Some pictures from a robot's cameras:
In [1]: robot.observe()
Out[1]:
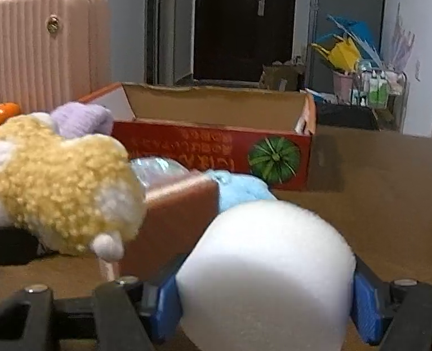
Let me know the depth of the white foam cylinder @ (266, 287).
Approximately 4.1 inches.
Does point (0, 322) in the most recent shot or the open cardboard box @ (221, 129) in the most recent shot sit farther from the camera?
The open cardboard box @ (221, 129) in the most recent shot.
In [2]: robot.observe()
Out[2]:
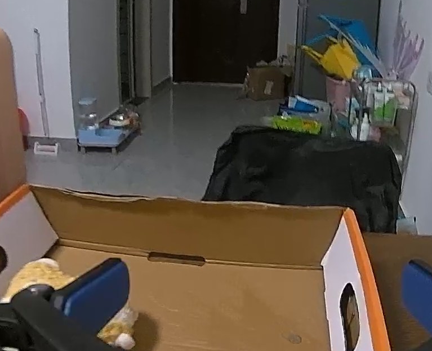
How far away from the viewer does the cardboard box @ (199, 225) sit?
Approximately 15.6 inches.
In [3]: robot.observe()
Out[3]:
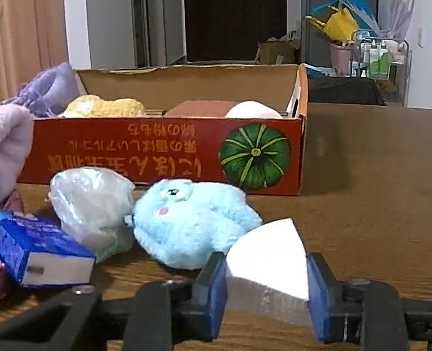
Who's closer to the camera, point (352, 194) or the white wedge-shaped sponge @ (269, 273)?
The white wedge-shaped sponge @ (269, 273).
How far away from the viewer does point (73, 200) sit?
Approximately 10.7 inches.
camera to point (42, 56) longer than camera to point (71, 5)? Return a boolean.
False
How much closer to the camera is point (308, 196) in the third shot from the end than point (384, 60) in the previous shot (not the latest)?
73.9 inches.
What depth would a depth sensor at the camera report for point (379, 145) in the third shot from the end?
Approximately 25.1 inches.
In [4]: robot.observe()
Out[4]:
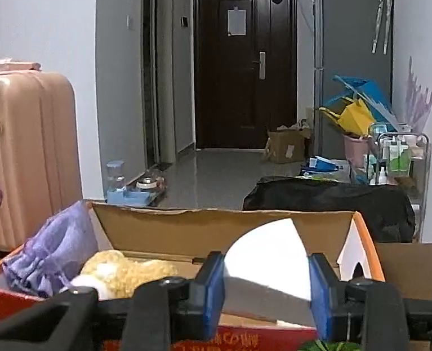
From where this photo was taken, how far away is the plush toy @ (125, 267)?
Approximately 14.8 inches.
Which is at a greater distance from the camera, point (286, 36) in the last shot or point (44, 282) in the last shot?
Point (286, 36) in the last shot.
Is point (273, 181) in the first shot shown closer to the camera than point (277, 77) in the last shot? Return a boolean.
True
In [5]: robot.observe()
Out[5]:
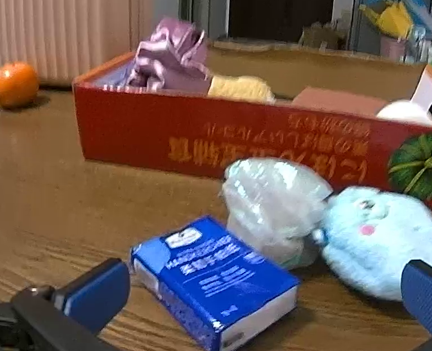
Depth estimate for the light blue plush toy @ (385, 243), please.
Approximately 8.1 inches.
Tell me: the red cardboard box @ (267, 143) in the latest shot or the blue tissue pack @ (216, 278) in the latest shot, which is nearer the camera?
The blue tissue pack.
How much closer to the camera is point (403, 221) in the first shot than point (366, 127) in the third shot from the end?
3.6 inches.
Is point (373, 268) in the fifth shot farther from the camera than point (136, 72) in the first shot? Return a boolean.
False
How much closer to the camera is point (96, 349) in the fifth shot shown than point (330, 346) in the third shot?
5.3 inches.
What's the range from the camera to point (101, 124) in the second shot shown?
Approximately 114.1 inches.
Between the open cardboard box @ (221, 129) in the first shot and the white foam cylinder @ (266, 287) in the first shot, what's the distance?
Approximately 14.4 inches.
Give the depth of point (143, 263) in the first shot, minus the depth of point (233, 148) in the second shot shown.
-32.7 inches.
